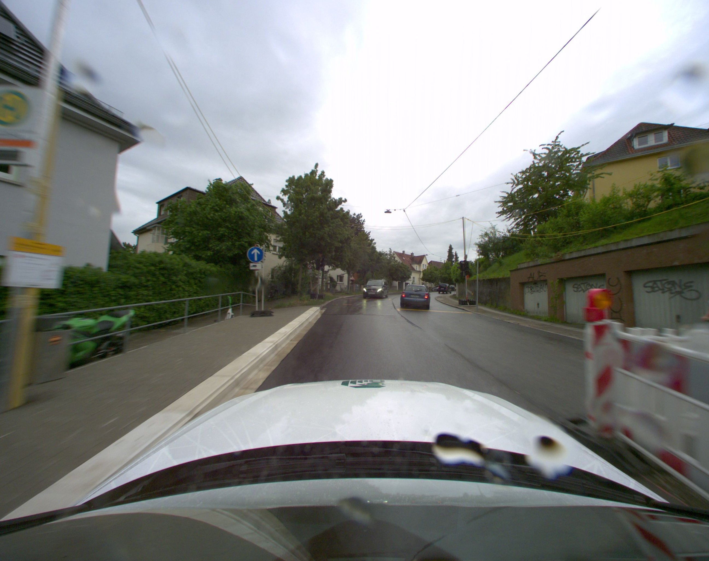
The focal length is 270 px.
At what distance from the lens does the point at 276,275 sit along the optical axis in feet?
80.6

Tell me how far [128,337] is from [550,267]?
15.2 m

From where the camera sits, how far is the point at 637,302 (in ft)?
29.1

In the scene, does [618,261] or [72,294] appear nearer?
[72,294]

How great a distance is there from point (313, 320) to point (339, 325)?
1605 millimetres

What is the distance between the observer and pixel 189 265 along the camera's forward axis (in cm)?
1024

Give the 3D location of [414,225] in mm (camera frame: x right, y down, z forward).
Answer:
(3887, -3717, 18663)

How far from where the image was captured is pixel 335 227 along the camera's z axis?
15776 millimetres

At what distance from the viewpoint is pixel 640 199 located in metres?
11.4

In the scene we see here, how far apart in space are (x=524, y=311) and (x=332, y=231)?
1147cm

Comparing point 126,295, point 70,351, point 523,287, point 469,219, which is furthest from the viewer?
point 469,219

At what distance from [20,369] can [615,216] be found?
56.1 ft

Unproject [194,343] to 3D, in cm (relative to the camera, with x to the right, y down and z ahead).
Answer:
(-344, 132, 553)

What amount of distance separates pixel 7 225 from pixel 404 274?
1982 inches

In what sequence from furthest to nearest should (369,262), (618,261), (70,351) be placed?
(369,262), (618,261), (70,351)

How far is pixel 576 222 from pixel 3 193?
70.4 feet

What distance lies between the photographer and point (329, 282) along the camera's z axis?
4138cm

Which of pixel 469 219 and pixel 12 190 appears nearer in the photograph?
pixel 12 190

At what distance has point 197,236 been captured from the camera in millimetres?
14352

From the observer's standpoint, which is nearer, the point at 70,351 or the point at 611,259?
the point at 70,351

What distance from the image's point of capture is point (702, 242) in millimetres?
7029

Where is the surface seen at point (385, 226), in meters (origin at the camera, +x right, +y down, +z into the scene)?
(1.88, -3.67, 18.90)

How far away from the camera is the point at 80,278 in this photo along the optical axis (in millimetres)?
5987
